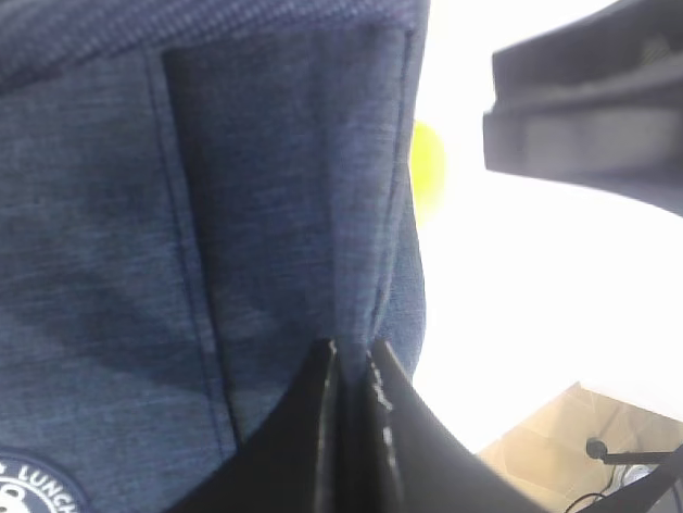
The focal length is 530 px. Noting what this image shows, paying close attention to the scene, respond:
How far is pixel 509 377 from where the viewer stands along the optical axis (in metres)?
0.440

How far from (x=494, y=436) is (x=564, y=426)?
1.296 metres

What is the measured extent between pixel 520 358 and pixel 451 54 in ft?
0.807

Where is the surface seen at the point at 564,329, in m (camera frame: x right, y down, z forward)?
(0.192, 0.063, 0.466)

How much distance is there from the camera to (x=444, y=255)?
0.390 m

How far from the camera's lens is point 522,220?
420mm

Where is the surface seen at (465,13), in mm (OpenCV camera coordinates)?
(85, -167, 365)

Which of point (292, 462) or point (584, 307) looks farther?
point (584, 307)

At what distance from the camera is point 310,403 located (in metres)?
0.089

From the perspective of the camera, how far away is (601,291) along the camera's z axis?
1.583 feet

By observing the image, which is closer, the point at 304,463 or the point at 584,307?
the point at 304,463

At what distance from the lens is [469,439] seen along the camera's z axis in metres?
0.425

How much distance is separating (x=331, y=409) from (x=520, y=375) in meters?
0.390

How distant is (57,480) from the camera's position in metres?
0.152

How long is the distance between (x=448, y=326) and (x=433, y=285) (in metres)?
0.036

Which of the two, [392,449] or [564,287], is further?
[564,287]

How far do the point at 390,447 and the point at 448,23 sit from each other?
34.4cm

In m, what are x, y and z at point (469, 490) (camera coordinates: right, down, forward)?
(0.016, 0.028, 0.067)

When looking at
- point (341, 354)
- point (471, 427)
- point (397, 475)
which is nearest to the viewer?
point (397, 475)

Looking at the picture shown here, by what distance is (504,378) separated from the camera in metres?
0.437

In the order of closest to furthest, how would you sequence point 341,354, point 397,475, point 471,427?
1. point 397,475
2. point 341,354
3. point 471,427

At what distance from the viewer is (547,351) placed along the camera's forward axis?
18.09 inches

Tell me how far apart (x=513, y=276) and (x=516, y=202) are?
5.9 cm
